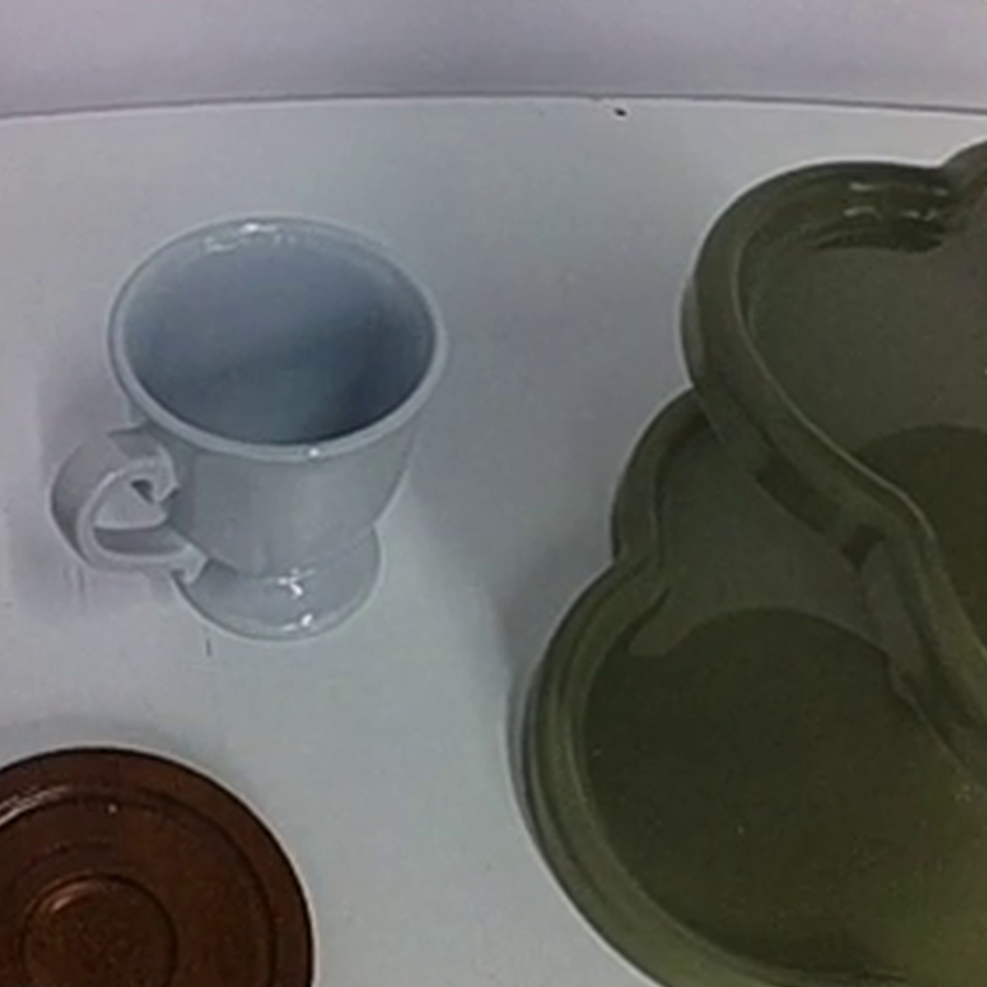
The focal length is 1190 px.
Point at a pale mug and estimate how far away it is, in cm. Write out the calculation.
Position in the image: (278, 355)
Endpoints: (191, 603), (317, 224)
Apparent size = √((317 - 191)² + (603 - 224)²) = 399 px
Actual size ≈ 11.5 cm
Depth = focal length × actual size / apparent size = 1190 × 11.5 / 399 = 34.3 cm
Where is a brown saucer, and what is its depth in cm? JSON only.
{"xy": [110, 880], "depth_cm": 27.3}
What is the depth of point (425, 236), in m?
0.477
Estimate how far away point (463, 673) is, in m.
0.349
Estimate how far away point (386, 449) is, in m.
0.288
